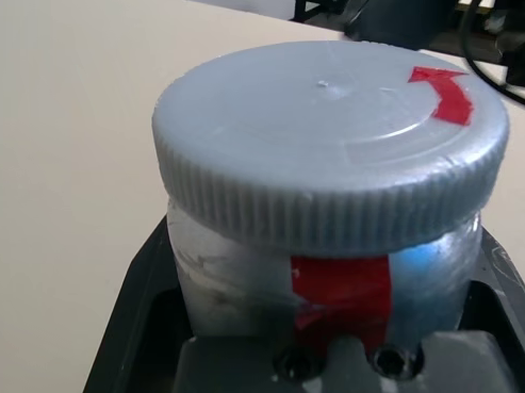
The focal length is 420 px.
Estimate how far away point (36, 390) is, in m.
0.186
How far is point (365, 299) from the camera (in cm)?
6.6
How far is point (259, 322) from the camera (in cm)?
7.0
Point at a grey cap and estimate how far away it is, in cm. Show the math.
Pixel: (324, 149)
Edges: (157, 148), (504, 148)
Span in the image = 504 - 157 = 347 px
Actual span ≈ 5.5 cm
Distance = focal length · actual span / span in the image = 420 · 5.5 / 347 = 6.7 cm
